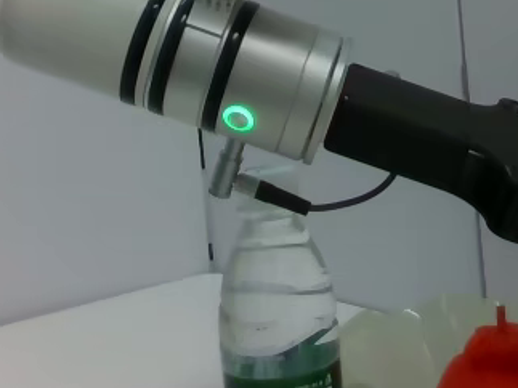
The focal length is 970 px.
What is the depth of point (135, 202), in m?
1.025
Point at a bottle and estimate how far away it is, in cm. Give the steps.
Position in the image: (278, 307)
Edges: (220, 323), (335, 314)
Apparent size = sqrt((335 - 220)**2 + (323 - 314)**2) = 115 px
Actual size ~ 5.8 cm
Depth = focal length * actual size / apparent size = 970 * 5.8 / 115 = 48.9 cm
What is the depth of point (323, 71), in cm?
40.6
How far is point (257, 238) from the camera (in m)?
0.492
